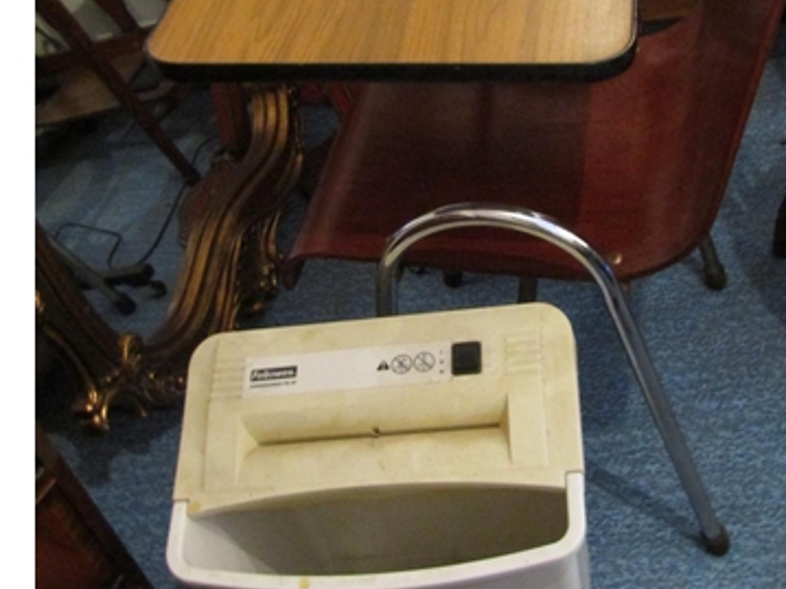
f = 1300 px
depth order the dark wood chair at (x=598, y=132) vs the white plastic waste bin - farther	The dark wood chair.
